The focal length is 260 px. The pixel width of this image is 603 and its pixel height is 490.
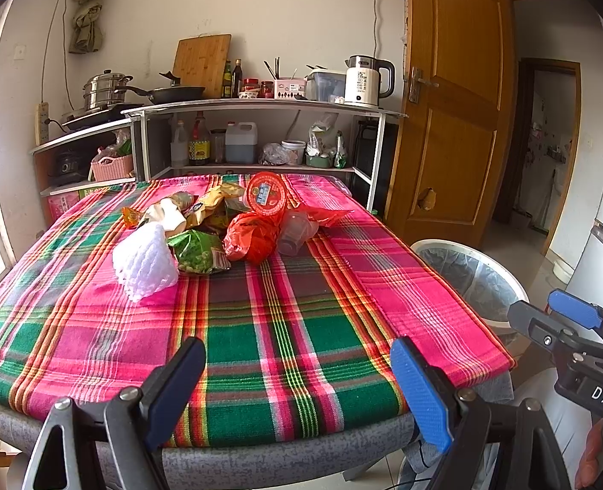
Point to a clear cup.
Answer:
(296, 234)

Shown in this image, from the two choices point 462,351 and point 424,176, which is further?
point 424,176

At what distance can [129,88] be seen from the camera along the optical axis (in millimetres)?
796

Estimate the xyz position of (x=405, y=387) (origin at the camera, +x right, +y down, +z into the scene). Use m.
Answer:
(0.043, 0.057, 0.089)

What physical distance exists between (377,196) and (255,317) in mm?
1225

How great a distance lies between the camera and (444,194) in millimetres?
1251

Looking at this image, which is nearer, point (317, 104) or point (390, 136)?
point (317, 104)

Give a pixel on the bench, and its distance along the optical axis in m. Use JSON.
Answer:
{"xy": [284, 350], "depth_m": 0.174}

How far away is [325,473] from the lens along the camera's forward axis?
108 mm

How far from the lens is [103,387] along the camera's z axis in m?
0.12

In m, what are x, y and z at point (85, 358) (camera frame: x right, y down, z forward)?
(-0.163, 0.081, 0.133)

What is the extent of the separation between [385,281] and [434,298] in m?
0.06

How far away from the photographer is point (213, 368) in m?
0.15

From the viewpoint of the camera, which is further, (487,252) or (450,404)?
(487,252)

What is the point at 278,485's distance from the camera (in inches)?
4.02

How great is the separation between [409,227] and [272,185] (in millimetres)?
1205

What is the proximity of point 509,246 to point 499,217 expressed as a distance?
0.72 metres

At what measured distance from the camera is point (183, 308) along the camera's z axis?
0.20 m

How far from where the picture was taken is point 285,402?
12.8cm
